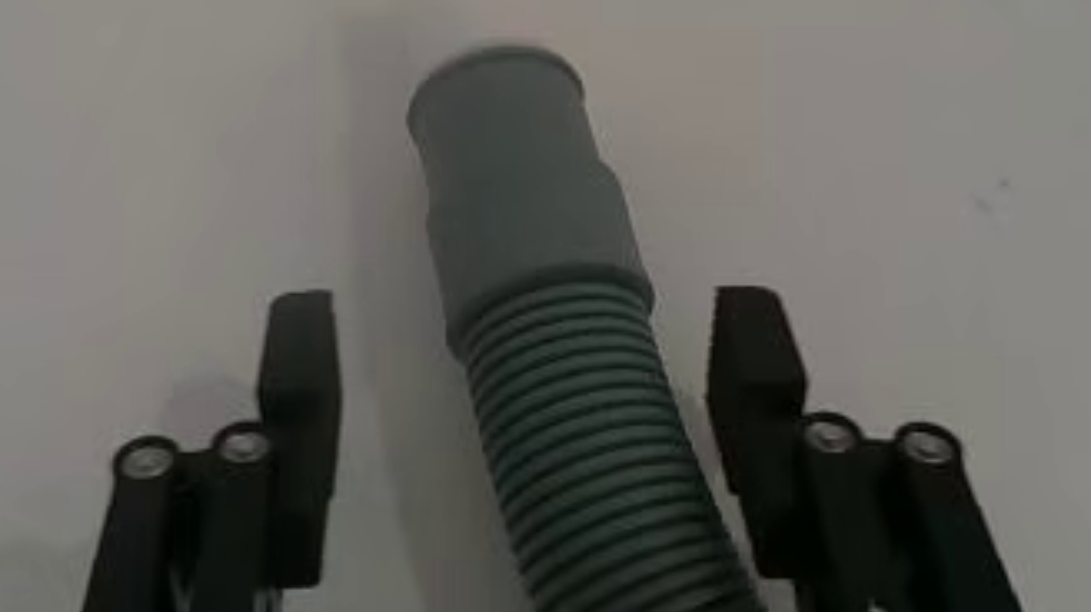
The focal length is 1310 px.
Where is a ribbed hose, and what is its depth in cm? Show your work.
Location: (610, 517)
Edges: (503, 516), (689, 443)
Size in pixels = √((689 - 503)² + (516 - 443)²) = 200 px
True size ≈ 2.3 cm
Depth = focal length × true size / size in pixels = 1310 × 2.3 / 200 = 15.1 cm
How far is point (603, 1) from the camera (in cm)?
21.0
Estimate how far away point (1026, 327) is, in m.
0.18
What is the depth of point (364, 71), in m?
0.20
